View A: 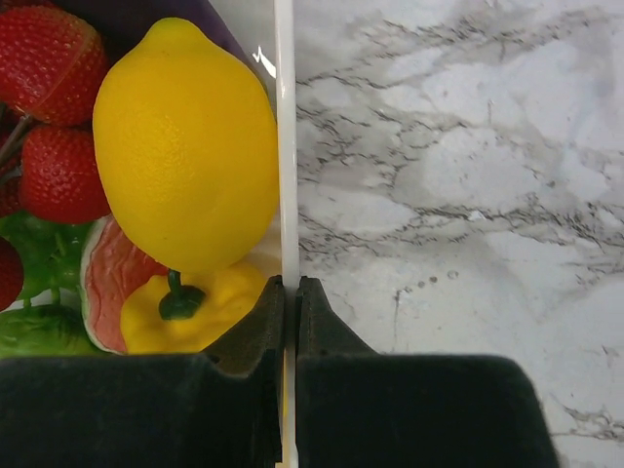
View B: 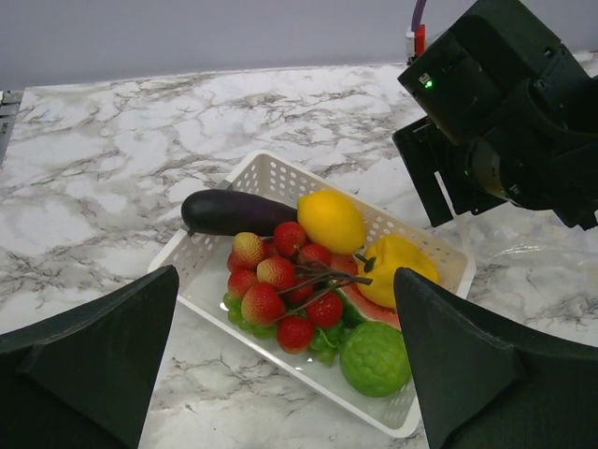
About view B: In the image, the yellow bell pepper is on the right.
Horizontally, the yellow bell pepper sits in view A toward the left.
